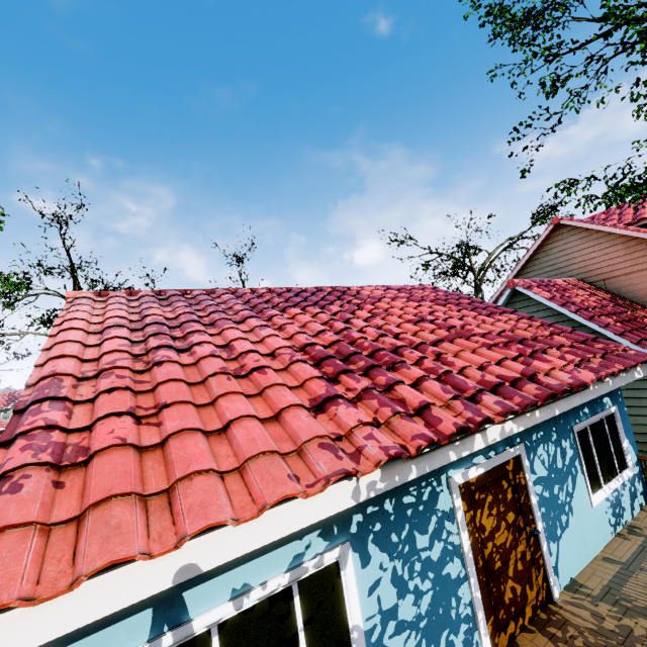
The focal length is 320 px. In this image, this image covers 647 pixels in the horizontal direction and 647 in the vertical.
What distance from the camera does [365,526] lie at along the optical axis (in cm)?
351

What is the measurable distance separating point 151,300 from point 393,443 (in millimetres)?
5508

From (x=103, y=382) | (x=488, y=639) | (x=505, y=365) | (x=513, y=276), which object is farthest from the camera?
(x=513, y=276)

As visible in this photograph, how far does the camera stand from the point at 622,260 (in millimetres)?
13094

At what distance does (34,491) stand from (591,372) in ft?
24.9

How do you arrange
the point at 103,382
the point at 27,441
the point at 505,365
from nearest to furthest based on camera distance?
the point at 27,441 < the point at 103,382 < the point at 505,365

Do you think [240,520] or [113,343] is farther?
[113,343]

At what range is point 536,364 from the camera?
18.3 ft

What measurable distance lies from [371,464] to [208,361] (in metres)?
2.53

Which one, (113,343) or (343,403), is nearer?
(343,403)

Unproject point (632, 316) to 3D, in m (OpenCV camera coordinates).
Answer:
(10.32, -0.22, 10.81)

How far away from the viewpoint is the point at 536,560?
15.7 ft

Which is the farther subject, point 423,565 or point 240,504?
point 423,565

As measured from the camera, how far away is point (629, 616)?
14.2ft

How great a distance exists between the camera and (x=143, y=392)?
3.67 meters

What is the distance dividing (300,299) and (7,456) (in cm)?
572

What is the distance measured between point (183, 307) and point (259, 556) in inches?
180

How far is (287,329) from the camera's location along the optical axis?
229 inches

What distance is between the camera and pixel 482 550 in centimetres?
433

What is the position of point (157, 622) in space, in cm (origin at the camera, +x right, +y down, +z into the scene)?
(-128, 230, 249)

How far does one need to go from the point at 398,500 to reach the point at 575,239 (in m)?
15.9

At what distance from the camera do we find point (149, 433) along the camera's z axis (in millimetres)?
3049

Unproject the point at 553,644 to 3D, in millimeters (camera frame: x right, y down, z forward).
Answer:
(2916, 4070, 4102)
